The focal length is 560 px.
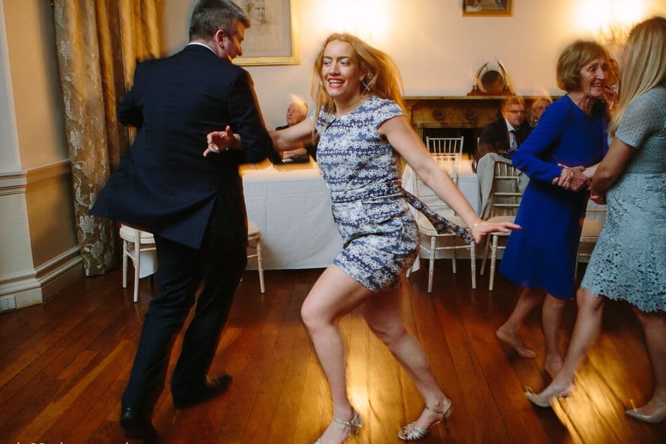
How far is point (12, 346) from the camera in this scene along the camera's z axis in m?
2.81

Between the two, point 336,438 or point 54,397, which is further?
point 54,397

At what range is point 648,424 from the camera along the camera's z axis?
6.97ft

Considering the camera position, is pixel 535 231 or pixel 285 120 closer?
pixel 535 231

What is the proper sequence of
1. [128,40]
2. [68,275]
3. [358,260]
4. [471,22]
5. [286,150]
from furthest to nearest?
[471,22], [128,40], [68,275], [286,150], [358,260]

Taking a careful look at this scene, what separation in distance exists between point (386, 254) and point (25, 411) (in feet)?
5.22

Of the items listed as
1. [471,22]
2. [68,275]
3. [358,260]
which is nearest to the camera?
[358,260]

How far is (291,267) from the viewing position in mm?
3992

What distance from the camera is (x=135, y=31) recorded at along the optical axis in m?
5.33

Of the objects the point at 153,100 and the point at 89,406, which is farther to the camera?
the point at 89,406

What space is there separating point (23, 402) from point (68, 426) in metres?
0.31

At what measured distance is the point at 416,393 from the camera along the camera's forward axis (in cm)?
237

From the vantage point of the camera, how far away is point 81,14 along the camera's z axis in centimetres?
396

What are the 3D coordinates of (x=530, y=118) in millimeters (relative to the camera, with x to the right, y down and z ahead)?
(2290, -1201, 6538)

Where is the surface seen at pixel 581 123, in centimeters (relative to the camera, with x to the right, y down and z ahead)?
(99, -39, 224)

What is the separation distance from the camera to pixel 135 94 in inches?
77.0

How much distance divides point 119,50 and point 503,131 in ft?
10.7

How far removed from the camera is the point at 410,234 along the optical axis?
1.80m

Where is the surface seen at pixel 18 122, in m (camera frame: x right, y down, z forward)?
(-1.89, -0.60, 3.34)

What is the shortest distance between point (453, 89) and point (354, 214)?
17.9 feet

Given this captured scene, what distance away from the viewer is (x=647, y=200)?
6.46ft

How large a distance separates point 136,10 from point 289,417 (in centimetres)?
459

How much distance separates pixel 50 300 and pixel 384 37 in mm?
4795
